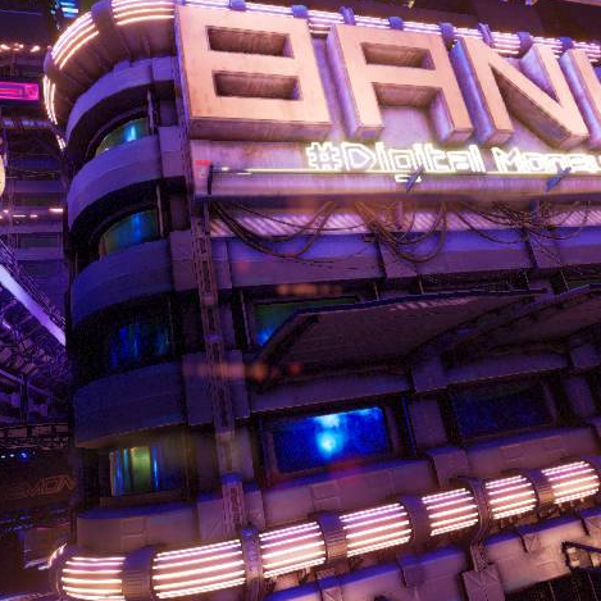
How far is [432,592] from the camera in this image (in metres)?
8.63

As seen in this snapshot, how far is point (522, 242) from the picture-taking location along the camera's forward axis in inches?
512

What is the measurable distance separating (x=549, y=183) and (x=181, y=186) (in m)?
10.3

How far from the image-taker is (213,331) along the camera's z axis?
9103 mm

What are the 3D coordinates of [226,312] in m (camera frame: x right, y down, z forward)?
(-1.87, 0.31, 9.95)

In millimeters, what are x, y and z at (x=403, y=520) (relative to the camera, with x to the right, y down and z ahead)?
(2024, 4450, 8155)

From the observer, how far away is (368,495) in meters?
8.97

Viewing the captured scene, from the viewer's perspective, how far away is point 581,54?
1418 centimetres

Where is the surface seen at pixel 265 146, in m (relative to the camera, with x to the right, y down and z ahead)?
(-0.90, -3.71, 10.17)

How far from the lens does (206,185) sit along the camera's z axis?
9339 mm

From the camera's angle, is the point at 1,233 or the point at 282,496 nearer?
the point at 282,496

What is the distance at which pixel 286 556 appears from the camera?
730 cm

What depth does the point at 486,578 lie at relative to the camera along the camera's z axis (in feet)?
29.3

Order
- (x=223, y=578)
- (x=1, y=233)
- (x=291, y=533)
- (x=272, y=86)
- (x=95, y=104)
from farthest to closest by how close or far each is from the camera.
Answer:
(x=1, y=233) → (x=95, y=104) → (x=272, y=86) → (x=291, y=533) → (x=223, y=578)

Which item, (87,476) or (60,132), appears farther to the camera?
(60,132)

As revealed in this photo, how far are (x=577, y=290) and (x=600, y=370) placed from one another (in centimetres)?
744

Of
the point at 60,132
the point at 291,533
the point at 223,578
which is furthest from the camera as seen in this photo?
the point at 60,132

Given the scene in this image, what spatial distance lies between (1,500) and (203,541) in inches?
1126

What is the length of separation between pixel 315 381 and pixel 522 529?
235 inches

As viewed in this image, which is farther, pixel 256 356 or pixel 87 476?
pixel 87 476

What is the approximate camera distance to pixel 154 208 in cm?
1079

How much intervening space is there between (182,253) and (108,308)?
227 cm

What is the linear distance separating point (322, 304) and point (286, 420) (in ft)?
10.8
